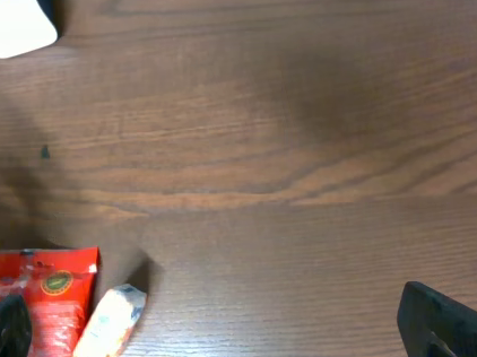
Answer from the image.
1. Still short of the red packet @ 40,273 after the jaws advance 400 mm straight ahead?
No.
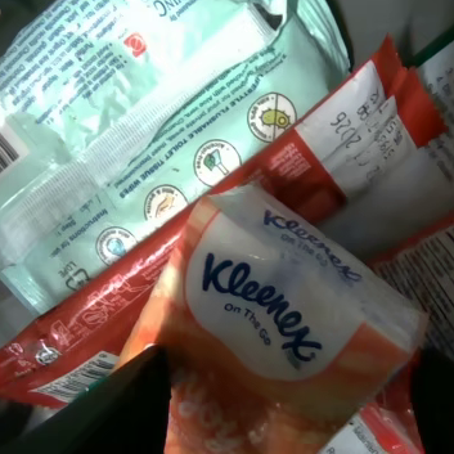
2. Still short of the pale green wipes pack @ 40,151 after the jaws advance 17 mm straight ahead?
Yes.
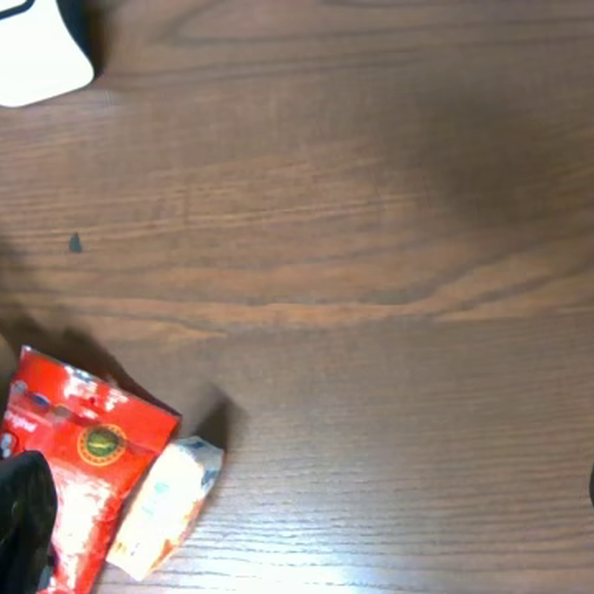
3. Still short of the packet @ 101,431 after the jaws advance 490 mm straight ahead?
No.
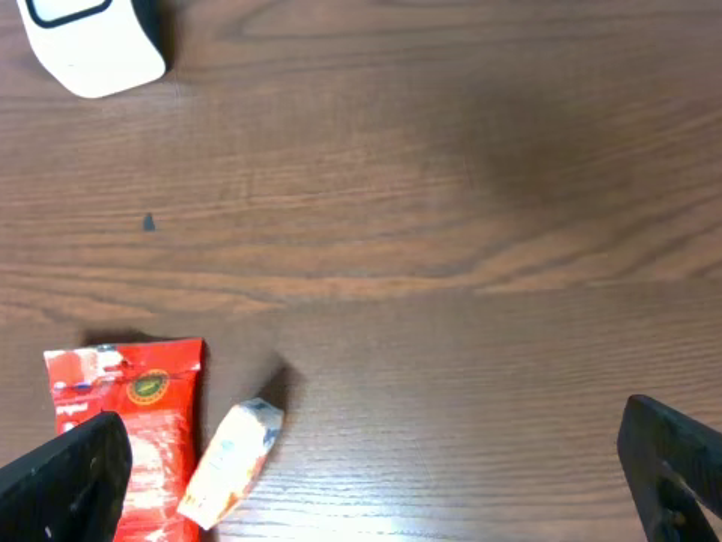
4. Still short of the packet @ 128,378 after the jaws advance 300 mm straight ahead?
No.
